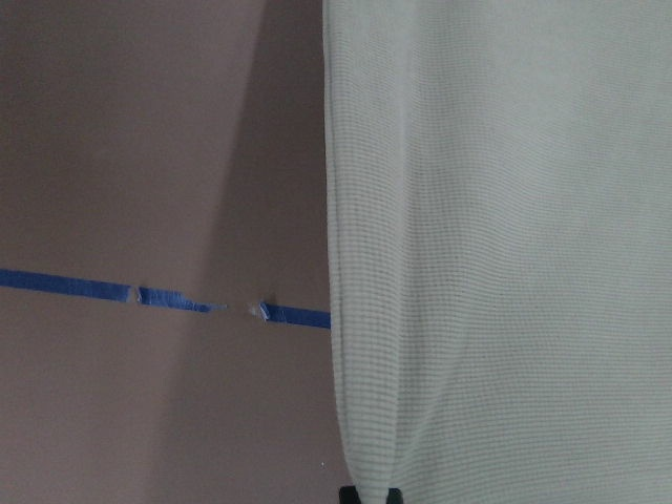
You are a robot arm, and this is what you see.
Q1. From where this photo was taken, how far away is the spot at x=166, y=37?
A1. 26.7cm.

Q2. Determine the distance from the spot at x=256, y=475 to the spot at x=166, y=37.
A2. 25.1cm.

Q3. Which is further off, the spot at x=354, y=379 or the spot at x=84, y=90?
A3. The spot at x=84, y=90.

Q4. Distance of the spot at x=256, y=475 from the lens?
A4. 28.0cm.

Q5. Please give distance of the spot at x=106, y=337 from the spot at x=172, y=376.
A5. 4.1cm.

Q6. For this image, determine the depth of the spot at x=172, y=376.
A6. 27.0cm.

